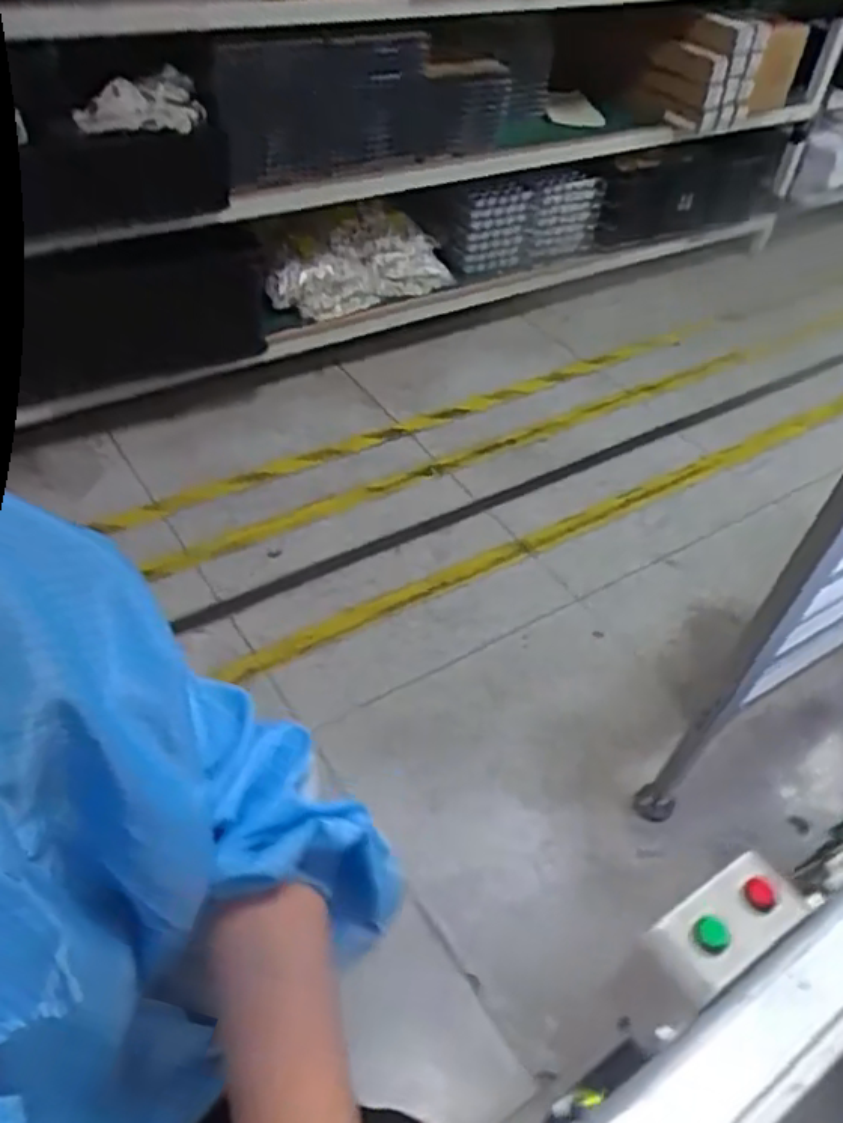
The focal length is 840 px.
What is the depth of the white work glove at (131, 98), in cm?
146.9
